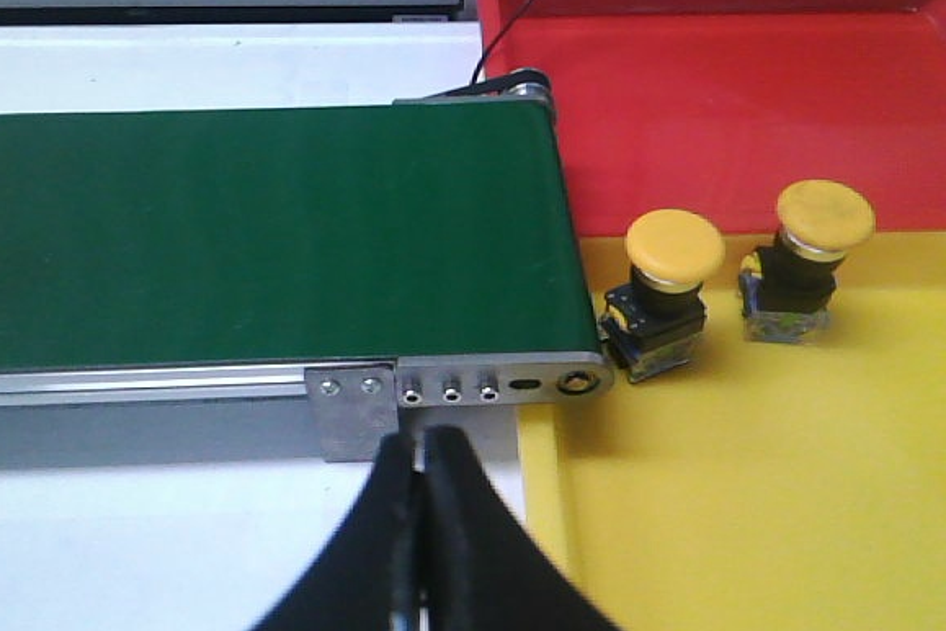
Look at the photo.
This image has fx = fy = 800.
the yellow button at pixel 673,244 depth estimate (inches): 12.5
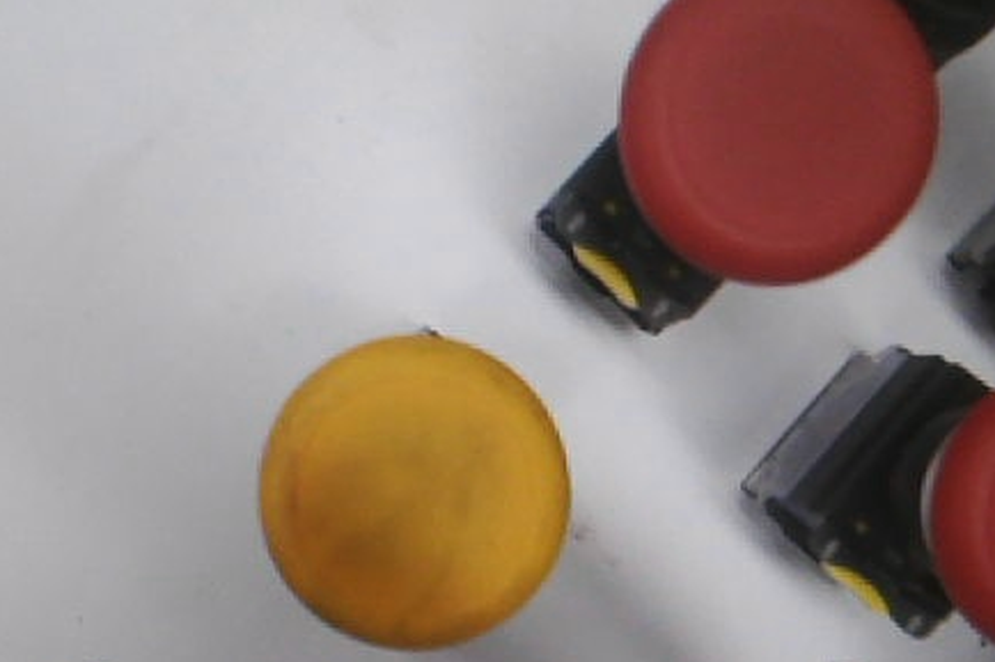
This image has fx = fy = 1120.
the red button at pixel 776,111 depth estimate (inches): 5.3
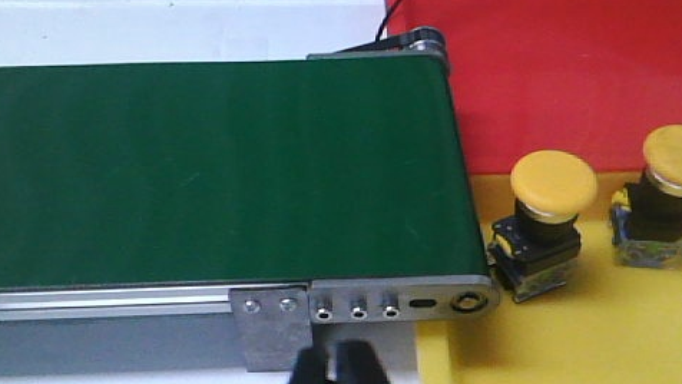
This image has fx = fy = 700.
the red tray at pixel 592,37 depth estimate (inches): 20.1
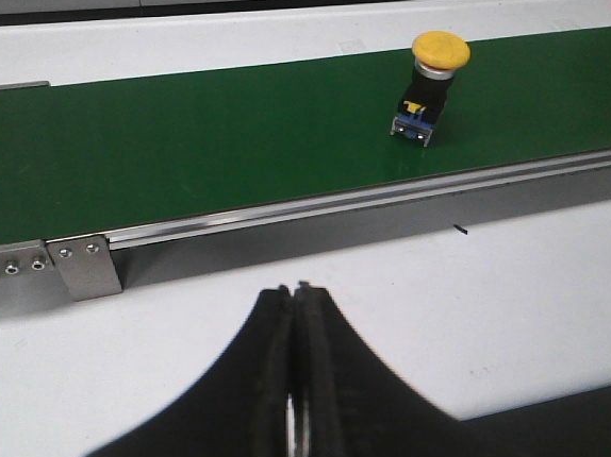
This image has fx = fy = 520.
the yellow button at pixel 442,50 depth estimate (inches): 13.5
